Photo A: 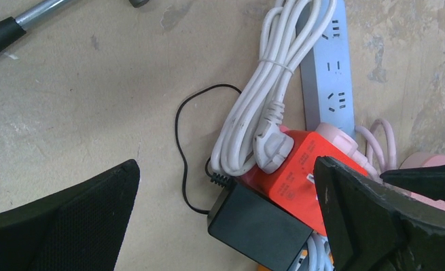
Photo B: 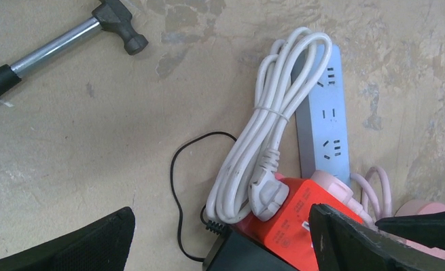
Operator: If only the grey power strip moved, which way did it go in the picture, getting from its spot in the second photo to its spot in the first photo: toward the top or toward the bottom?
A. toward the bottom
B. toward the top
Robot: B.
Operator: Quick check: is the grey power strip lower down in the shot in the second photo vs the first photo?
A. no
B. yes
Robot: B.
